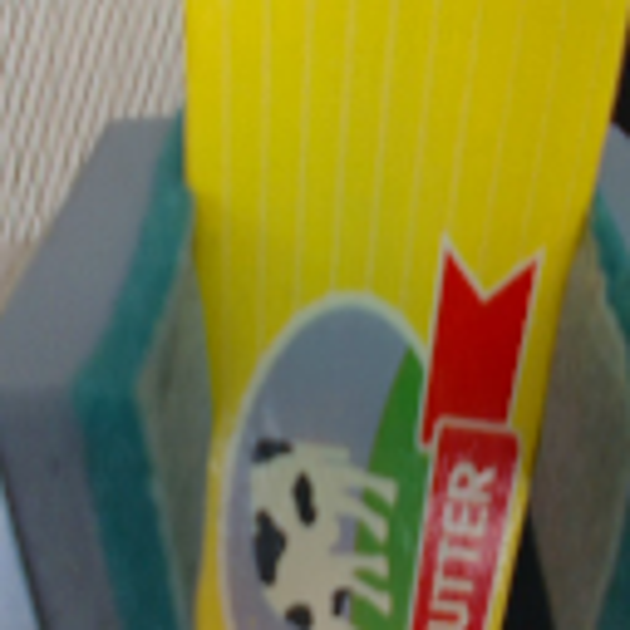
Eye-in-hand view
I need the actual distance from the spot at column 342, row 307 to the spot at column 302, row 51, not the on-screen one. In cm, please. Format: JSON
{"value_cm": 2.0}
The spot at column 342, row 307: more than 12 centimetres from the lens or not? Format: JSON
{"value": false}
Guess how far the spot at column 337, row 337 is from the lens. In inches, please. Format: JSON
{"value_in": 2.6}
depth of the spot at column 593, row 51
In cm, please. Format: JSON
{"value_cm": 5.7}
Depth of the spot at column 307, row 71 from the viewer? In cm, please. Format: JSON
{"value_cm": 5.7}
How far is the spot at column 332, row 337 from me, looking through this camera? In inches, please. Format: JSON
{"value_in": 2.6}
